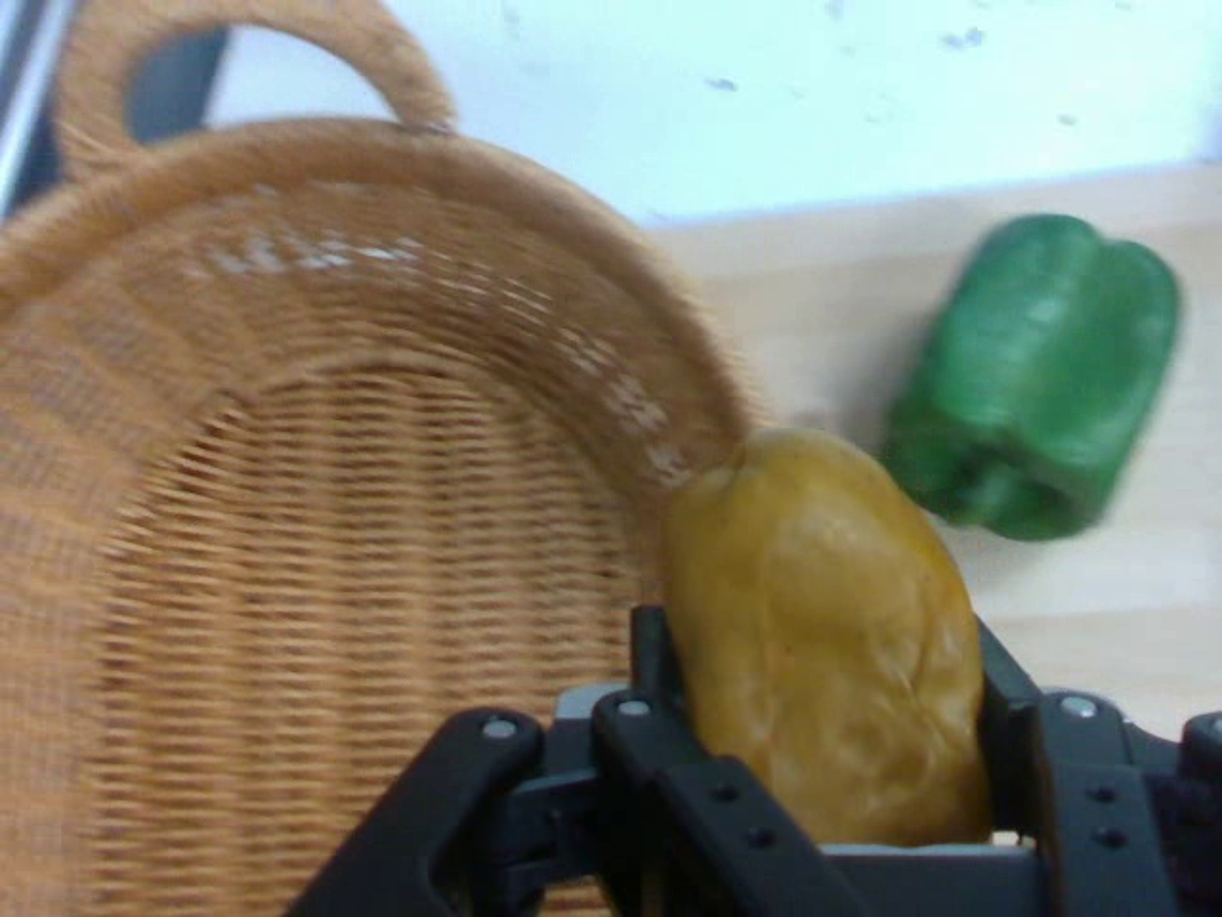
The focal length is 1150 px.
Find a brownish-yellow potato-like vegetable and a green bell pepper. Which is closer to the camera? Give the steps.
Brownish-yellow potato-like vegetable: pixel (829, 640), depth ≈ 14.7 cm
Green bell pepper: pixel (1041, 373), depth ≈ 30.4 cm
Depths: 14.7 < 30.4
Closer to the camera: brownish-yellow potato-like vegetable
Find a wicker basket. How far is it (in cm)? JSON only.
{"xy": [306, 574], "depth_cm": 36.4}
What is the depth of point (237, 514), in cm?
37.2
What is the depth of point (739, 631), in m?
0.149
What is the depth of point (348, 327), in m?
0.377
